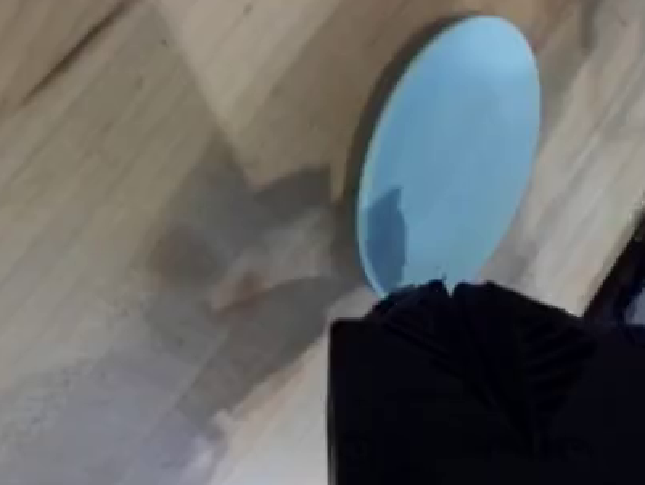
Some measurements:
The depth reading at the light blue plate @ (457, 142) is 23.0 centimetres.
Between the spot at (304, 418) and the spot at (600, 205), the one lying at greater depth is the spot at (600, 205).
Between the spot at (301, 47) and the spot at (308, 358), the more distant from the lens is the spot at (308, 358).
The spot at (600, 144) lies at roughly 34.4 centimetres from the camera.
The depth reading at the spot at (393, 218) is 21.6 centimetres.
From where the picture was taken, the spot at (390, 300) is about 17.8 centimetres away.
